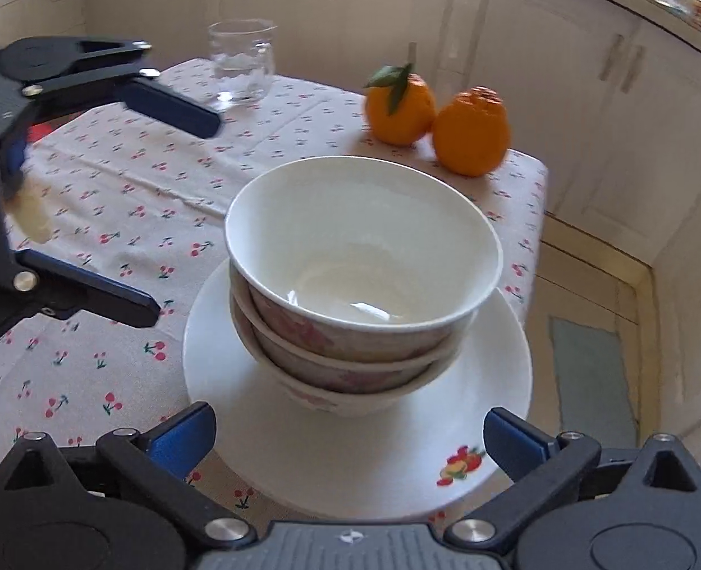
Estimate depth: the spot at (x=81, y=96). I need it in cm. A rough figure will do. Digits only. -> 15
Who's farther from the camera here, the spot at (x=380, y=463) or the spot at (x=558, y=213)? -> spot at (x=558, y=213)
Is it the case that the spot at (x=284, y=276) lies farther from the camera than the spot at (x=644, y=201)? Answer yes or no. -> no
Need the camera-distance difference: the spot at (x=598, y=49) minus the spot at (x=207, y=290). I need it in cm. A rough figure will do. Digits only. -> 56
